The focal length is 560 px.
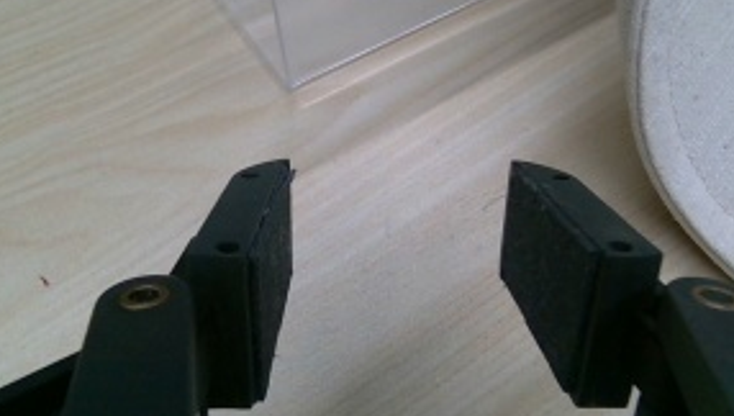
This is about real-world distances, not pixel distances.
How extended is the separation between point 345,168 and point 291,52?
3.9cm

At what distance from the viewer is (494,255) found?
0.493ft

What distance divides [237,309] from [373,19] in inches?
4.88

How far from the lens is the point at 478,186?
162 millimetres

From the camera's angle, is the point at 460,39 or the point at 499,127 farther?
the point at 460,39

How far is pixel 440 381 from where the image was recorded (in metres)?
0.132

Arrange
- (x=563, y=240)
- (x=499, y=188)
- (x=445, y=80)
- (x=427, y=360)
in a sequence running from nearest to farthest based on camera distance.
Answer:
(x=563, y=240), (x=427, y=360), (x=499, y=188), (x=445, y=80)

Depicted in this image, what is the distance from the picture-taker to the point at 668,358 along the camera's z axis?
6.9cm

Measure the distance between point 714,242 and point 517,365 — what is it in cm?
6.4

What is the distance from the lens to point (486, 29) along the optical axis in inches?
7.72

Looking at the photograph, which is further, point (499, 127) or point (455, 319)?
point (499, 127)

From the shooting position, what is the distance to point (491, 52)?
0.624ft

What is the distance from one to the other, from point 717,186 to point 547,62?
0.215ft

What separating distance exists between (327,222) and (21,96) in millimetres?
113

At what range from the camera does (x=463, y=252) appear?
0.494ft

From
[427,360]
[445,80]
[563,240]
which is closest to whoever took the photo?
[563,240]

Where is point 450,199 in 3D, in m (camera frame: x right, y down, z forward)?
(0.024, -0.003, 0.160)

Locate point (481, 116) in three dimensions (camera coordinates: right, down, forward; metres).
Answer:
(0.036, -0.029, 0.176)

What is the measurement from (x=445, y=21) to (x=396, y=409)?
134 millimetres

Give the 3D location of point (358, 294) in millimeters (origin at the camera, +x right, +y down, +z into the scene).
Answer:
(-2, 22, 145)

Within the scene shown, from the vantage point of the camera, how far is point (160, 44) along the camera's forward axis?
19.3cm

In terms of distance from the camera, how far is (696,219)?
0.148 m

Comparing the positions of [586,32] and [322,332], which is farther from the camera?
[586,32]
